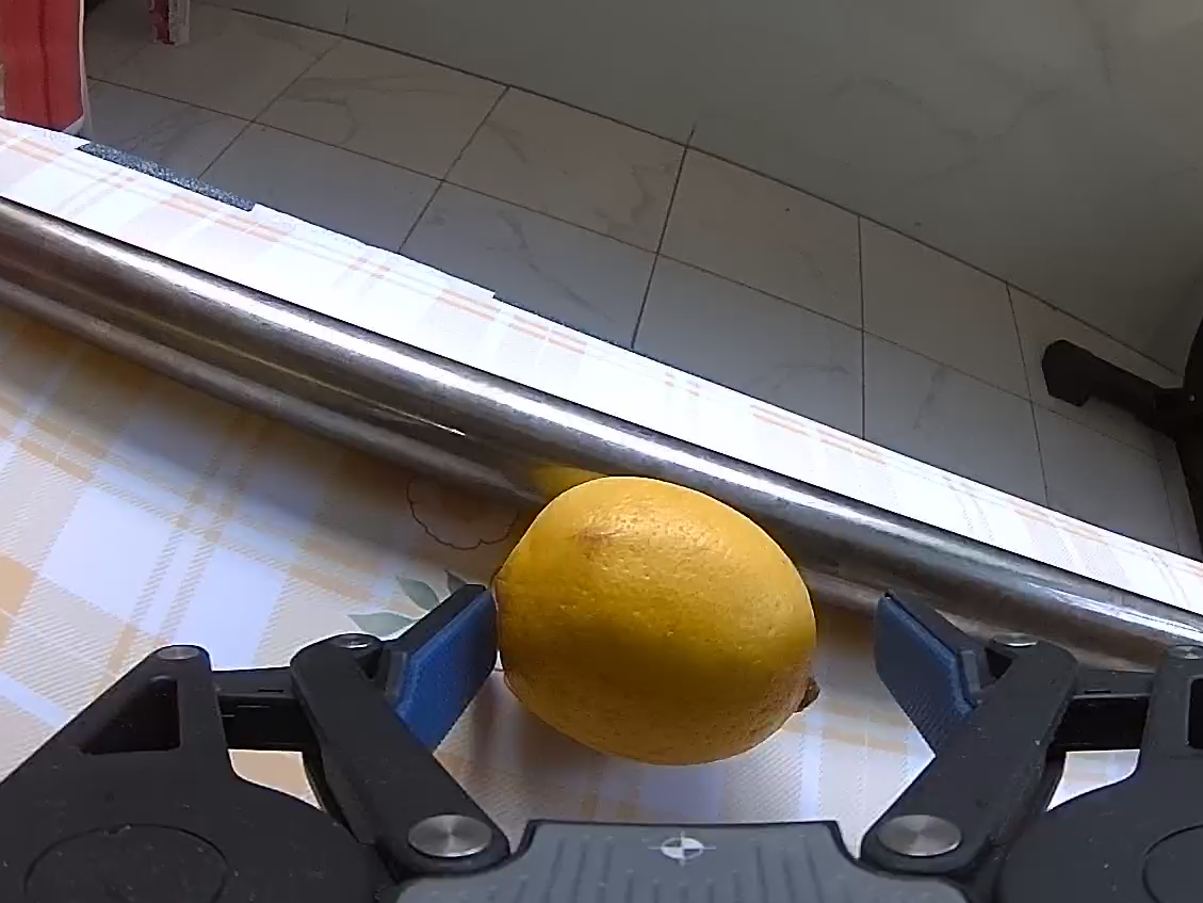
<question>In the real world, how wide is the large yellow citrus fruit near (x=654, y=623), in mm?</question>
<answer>About 58 mm</answer>
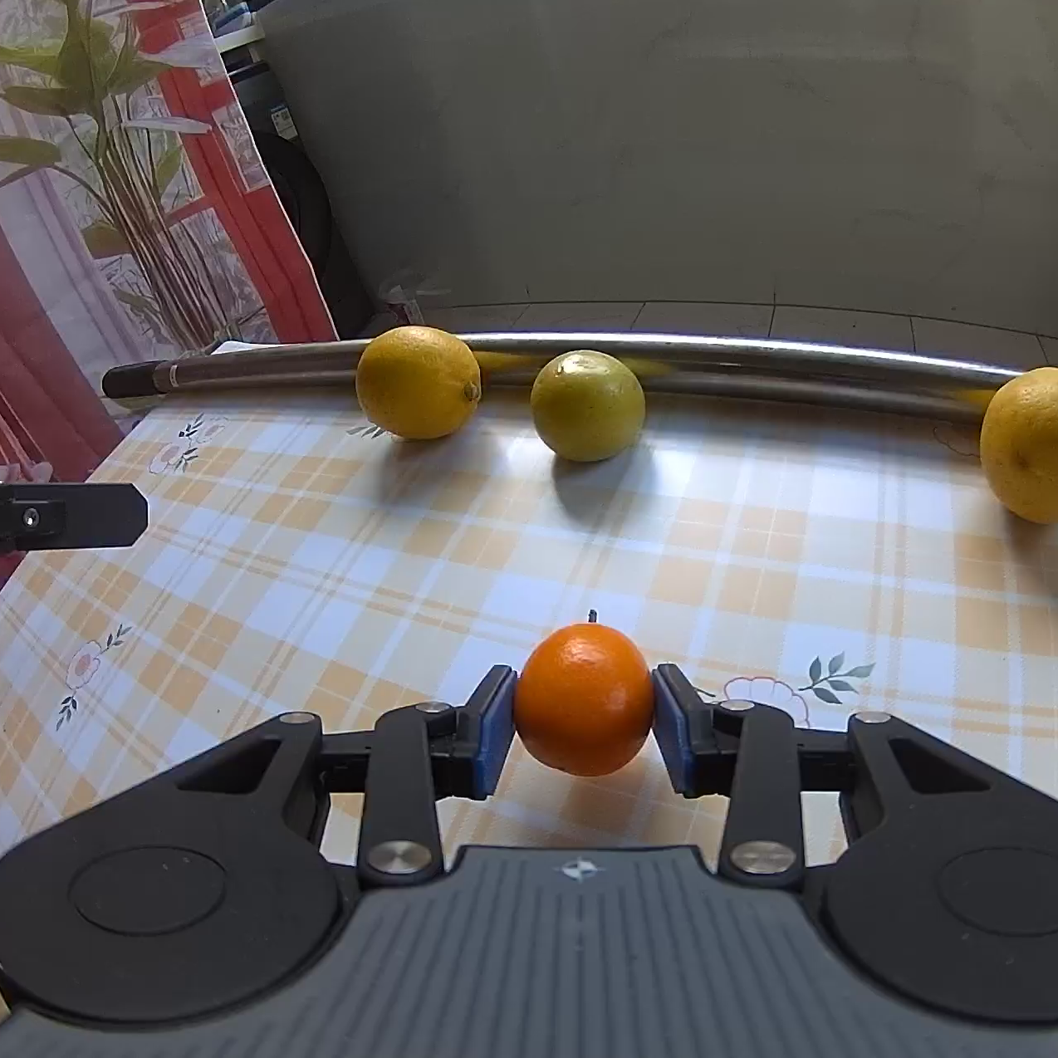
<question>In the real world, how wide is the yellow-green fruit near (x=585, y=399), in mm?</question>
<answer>About 46 mm</answer>
